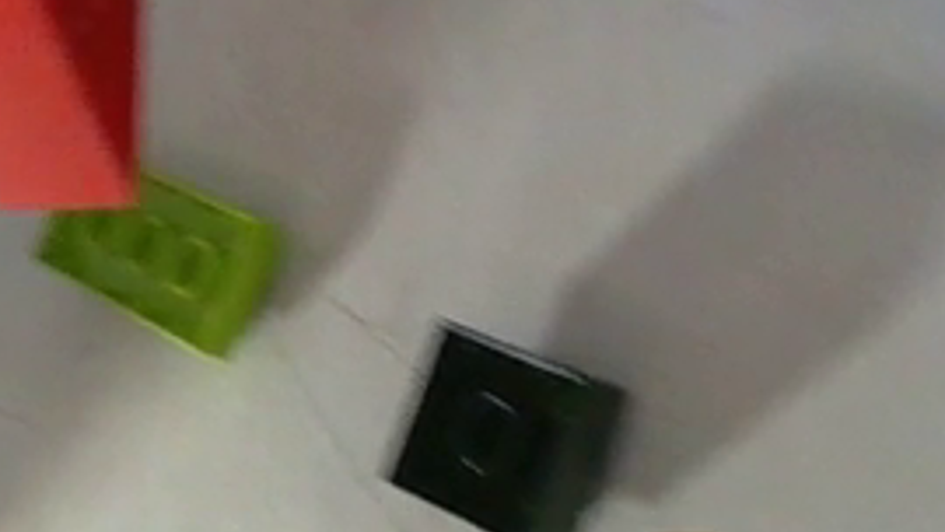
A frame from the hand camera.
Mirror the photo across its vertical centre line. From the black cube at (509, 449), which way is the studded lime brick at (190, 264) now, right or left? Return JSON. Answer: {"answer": "right"}
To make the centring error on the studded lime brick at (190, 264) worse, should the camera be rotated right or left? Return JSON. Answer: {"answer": "right"}
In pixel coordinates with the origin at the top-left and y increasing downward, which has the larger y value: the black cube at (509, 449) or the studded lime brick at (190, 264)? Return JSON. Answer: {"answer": "the black cube"}
